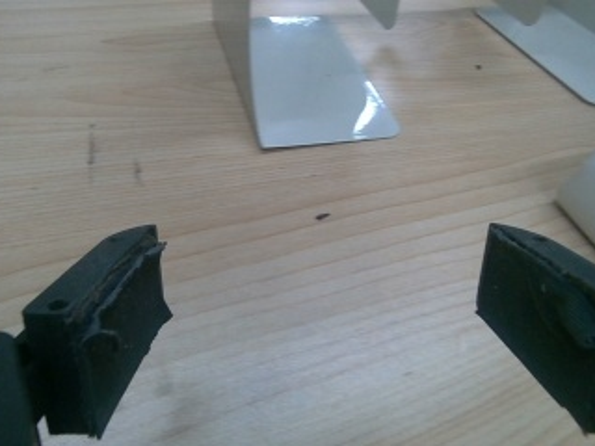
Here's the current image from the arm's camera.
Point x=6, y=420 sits 1.9 in from the camera.
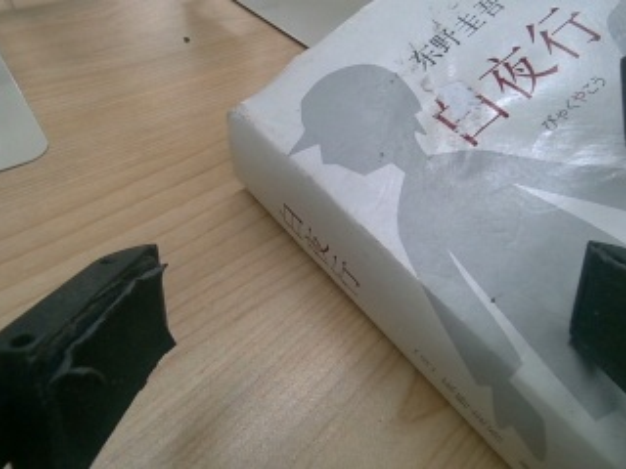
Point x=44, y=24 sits 9.5 in from the camera.
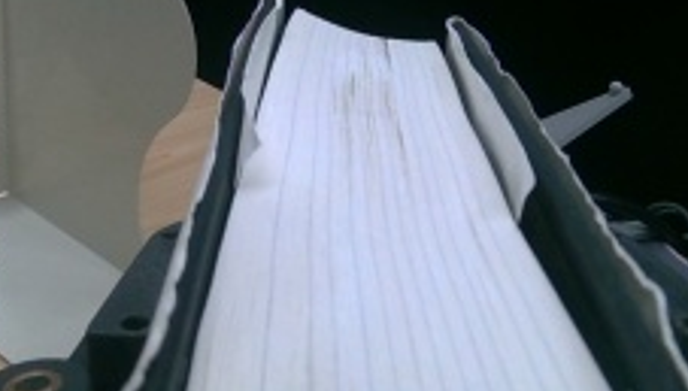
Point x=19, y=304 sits 12.6 in from the camera.
